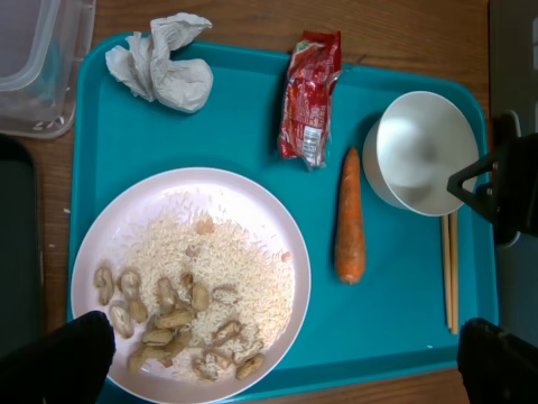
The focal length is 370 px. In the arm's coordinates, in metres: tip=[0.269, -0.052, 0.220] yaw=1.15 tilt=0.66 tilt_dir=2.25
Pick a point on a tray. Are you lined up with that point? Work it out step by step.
Tray: at (373, 336)
Where the gripper would land if it went straight down: (197, 273)
Error right in the image ≈ 0.174 m
Error up in the image ≈ -0.065 m
Image right, in the arm's axes = (cos(yaw), sin(yaw)) = (cos(1.15), sin(1.15)) = (0.408, 0.913)
Image up, in the arm's axes = (-sin(yaw), cos(yaw)) = (-0.913, 0.408)
Move = error right × image right + error up × image up = 0.174 × (0.408, 0.913) + (-0.065) × (-0.913, 0.408) = (0.130, 0.132) m
Goal = tip + move = (0.269, -0.052) + (0.130, 0.132) = (0.399, 0.080) m
Length of the move = √(0.130² + 0.132²) = 0.185 m
Lined up (within 0.02 m)? 0.185 ≥ 0.02, so no
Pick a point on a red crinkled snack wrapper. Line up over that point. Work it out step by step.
Red crinkled snack wrapper: at (314, 66)
Where the gripper would land if it went straight down: (197, 273)
Error right in the image ≈ 0.098 m
Error up in the image ≈ 0.188 m
Image right, in the arm's axes = (cos(yaw), sin(yaw)) = (cos(1.15), sin(1.15)) = (0.408, 0.913)
Image up, in the arm's axes = (-sin(yaw), cos(yaw)) = (-0.913, 0.408)
Move = error right × image right + error up × image up = 0.098 × (0.408, 0.913) + 0.188 × (-0.913, 0.408) = (-0.132, 0.166) m
Goal = tip + move = (0.269, -0.052) + (-0.132, 0.166) = (0.137, 0.114) m
Length of the move = √((-0.132)² + 0.166²) = 0.212 m
Lined up before moving (within 0.02 m)? 0.212 ≥ 0.02, so no
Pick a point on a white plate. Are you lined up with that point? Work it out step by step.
White plate: at (226, 192)
Where the gripper would land if it went straight down: (197, 273)
Error right in the image ≈ 0.022 m
Error up in the image ≈ 0.068 m
Image right, in the arm's axes = (cos(yaw), sin(yaw)) = (cos(1.15), sin(1.15)) = (0.408, 0.913)
Image up, in the arm's axes = (-sin(yaw), cos(yaw)) = (-0.913, 0.408)
Move = error right × image right + error up × image up = 0.022 × (0.408, 0.913) + 0.068 × (-0.913, 0.408) = (-0.053, 0.048) m
Goal = tip + move = (0.269, -0.052) + (-0.053, 0.048) = (0.216, -0.004) m
Length of the move = √((-0.053)² + 0.048²) = 0.072 m
Lined up (within 0.02 m)? 0.072 ≥ 0.02, so no
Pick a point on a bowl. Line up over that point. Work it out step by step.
Bowl: at (418, 146)
Where the gripper would land if it went straight down: (197, 273)
Error right in the image ≈ 0.220 m
Error up in the image ≈ 0.127 m
Image right, in the arm's axes = (cos(yaw), sin(yaw)) = (cos(1.15), sin(1.15)) = (0.408, 0.913)
Image up, in the arm's axes = (-sin(yaw), cos(yaw)) = (-0.913, 0.408)
Move = error right × image right + error up × image up = 0.220 × (0.408, 0.913) + 0.127 × (-0.913, 0.408) = (-0.026, 0.253) m
Goal = tip + move = (0.269, -0.052) + (-0.026, 0.253) = (0.243, 0.201) m
Length of the move = √((-0.026)² + 0.253²) = 0.254 m
Lined up before moving (within 0.02 m)? 0.254 ≥ 0.02, so no
